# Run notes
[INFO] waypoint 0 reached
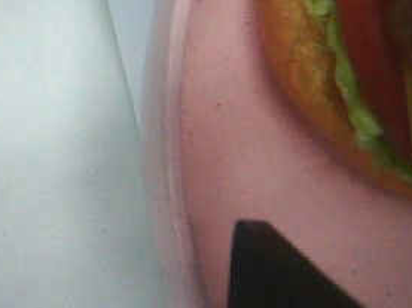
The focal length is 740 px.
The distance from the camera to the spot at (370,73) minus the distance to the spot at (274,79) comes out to -27 mm.
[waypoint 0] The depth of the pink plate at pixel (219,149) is 183 mm.
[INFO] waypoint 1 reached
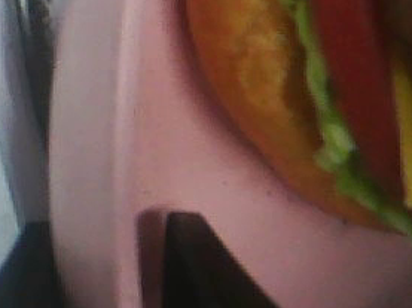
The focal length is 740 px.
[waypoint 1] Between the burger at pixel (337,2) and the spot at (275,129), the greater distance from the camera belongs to the spot at (275,129).
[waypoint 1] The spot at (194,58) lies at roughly 132 mm from the camera.
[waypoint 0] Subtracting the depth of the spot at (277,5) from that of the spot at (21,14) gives 34 mm.
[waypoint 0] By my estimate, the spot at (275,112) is 189 mm from the camera.
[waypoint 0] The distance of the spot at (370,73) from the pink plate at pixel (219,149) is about 42 mm.
